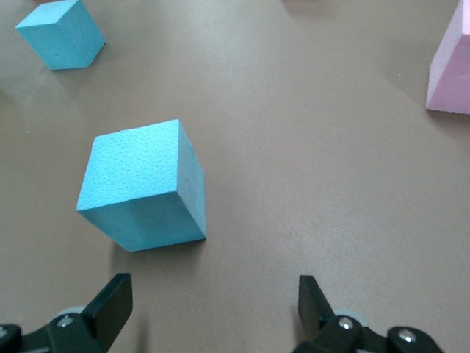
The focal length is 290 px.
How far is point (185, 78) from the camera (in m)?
0.323
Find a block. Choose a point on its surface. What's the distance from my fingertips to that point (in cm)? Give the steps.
Where the fingertips would meet: pixel (218, 281), depth ≈ 16.4 cm
Block: pixel (142, 193), depth ≈ 16.1 cm
Ahead = object depth - fingertip depth = 16.1 - 16.4 = -0.3 cm
Right of the fingertips ≈ -4.3 cm
Down from the fingertips ≈ -5.1 cm
Total distance = √(ahead² + right² + down²) = √((-0.3)² + (-4.3)² + (-5.1)²) = 6.7 cm
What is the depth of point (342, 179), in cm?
21.6
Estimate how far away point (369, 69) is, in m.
0.279
